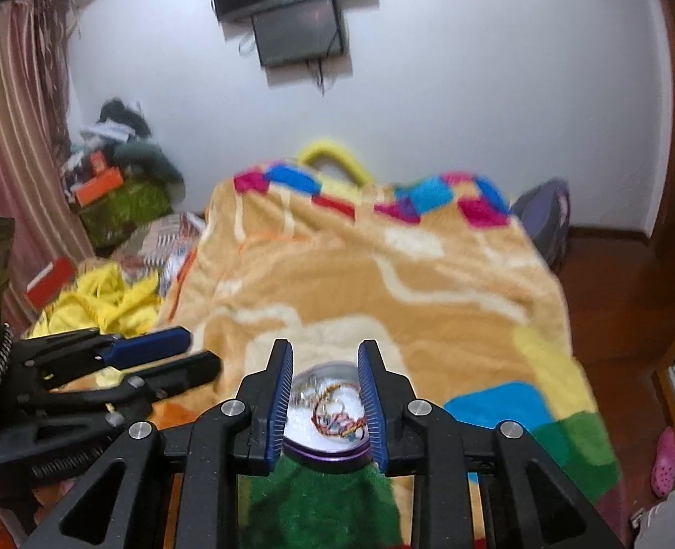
<question>How far off is the spot at pixel (175, 134) from whoever took this picture? No need to be exact.</question>
<answer>147 cm</answer>
<question>Estimate depth: the spot at pixel (347, 91). No need to be exact.</question>
<answer>123 cm</answer>
<question>I need to know: is the spot at pixel (435, 297) nearer the camera than the spot at pixel (513, 285) is?</question>
<answer>yes</answer>
<question>What's the distance from my viewpoint to the spot at pixel (572, 346)? No need to be exact.</question>
<answer>88 cm</answer>
<question>So how far away from us is the spot at pixel (195, 131) in this picture? No need to be exact.</question>
<answer>145 cm</answer>
<question>How much distance separates the camera from the spot at pixel (283, 352)? No need to be exact.</question>
<answer>11 cm</answer>
<question>Kindly provide the distance between the spot at pixel (435, 297) and the spot at pixel (283, 352). No need to be exact.</question>
<answer>29 cm</answer>
